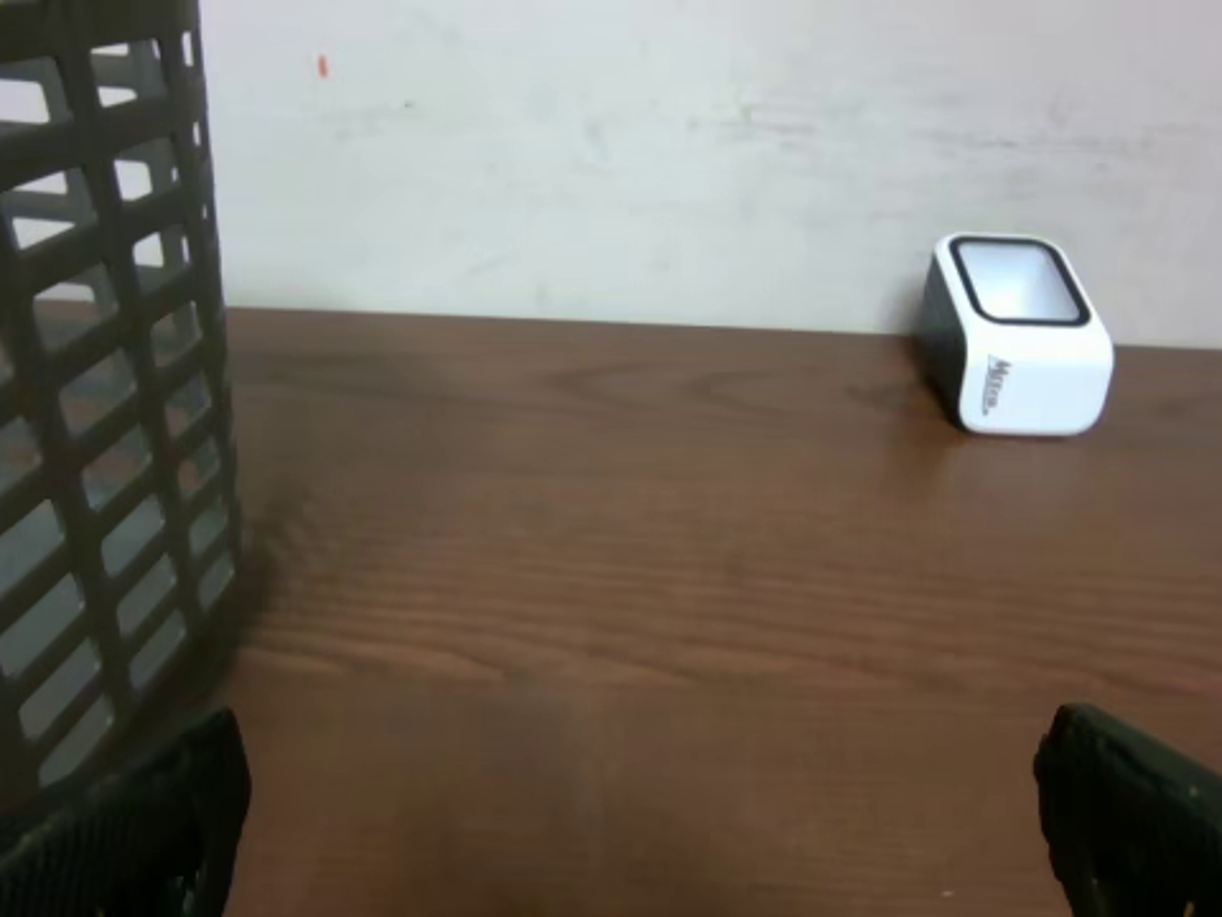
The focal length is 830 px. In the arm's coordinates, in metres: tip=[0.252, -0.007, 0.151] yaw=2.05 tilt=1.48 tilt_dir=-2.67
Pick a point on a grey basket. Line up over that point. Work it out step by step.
Grey basket: at (26, 505)
Where the gripper would land: below the image
Offset right in the image ≈ -0.137 m
Offset up in the image ≈ 0.092 m
Image right, in the arm's axes = (cos(yaw), sin(yaw)) = (cos(2.05), sin(2.05)) = (-0.461, 0.887)
Image up, in the arm's axes = (-sin(yaw), cos(yaw)) = (-0.887, -0.461)
Move = offset right × image right + offset up × image up = -0.137 × (-0.461, 0.887) + 0.092 × (-0.887, -0.461) = (-0.018, -0.164) m
New position = tip + move = (0.252, -0.007) + (-0.018, -0.164) = (0.234, -0.171) m
Distance to move = √((-0.018)² + (-0.164)²) = 0.165 m
Lined up before the move (within 0.02 m)? 0.165 ≥ 0.02, so no
